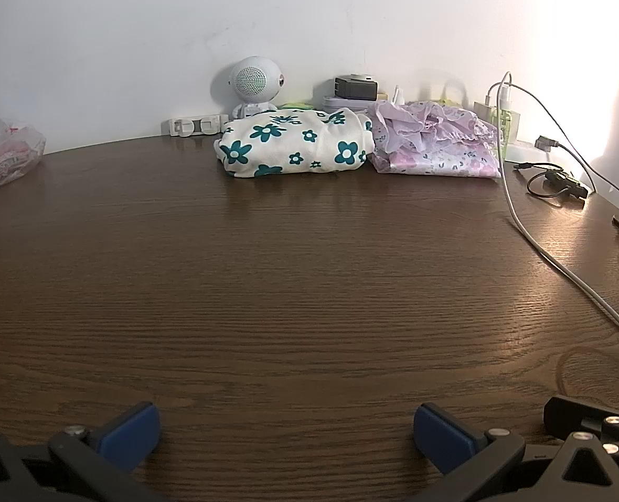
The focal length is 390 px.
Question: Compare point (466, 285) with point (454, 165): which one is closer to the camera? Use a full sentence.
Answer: Measured from the camera, the closer of point (466, 285) and point (454, 165) is point (466, 285).

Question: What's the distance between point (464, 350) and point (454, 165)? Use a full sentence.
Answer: Going straight from point (464, 350) to point (454, 165) covers 31.3 centimeters.

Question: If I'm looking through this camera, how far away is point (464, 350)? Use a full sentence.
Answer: Measured from the camera, point (464, 350) is 19.4 centimeters away.

